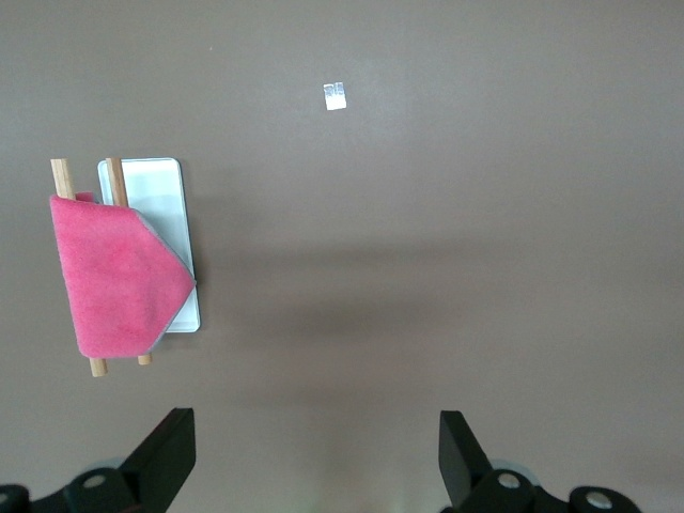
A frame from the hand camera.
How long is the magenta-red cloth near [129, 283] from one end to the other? 17.2 centimetres
